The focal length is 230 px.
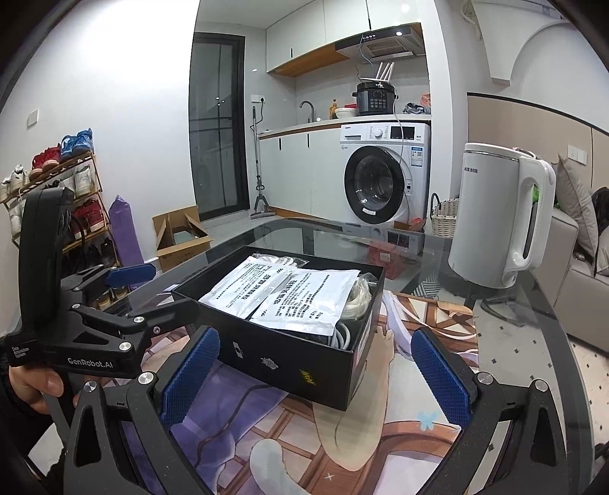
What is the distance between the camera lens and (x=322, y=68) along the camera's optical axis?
73.01 inches

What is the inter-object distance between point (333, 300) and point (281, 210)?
227.2 cm

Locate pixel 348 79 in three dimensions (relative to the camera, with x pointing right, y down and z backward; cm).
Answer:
(31.9, -178.7, -173.2)

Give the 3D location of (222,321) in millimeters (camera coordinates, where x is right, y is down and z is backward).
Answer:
(-72, 45, -168)

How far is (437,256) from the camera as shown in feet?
1.398

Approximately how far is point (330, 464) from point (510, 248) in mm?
367

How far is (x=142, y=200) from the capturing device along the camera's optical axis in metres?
1.159

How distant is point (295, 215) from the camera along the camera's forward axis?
7.196 feet

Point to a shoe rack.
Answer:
[86,195]

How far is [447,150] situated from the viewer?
1.001m

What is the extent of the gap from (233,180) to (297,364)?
2438mm

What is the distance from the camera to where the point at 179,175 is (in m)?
1.282

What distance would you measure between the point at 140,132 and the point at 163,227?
0.660 m

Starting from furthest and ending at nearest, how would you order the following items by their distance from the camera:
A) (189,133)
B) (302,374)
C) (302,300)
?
(189,133)
(302,300)
(302,374)

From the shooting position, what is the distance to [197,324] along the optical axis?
0.191m

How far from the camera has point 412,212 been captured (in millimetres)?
1264

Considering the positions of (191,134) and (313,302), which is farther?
(191,134)

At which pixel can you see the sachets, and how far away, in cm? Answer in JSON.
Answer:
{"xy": [308, 305], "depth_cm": 17.4}

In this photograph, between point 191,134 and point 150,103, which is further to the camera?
point 191,134
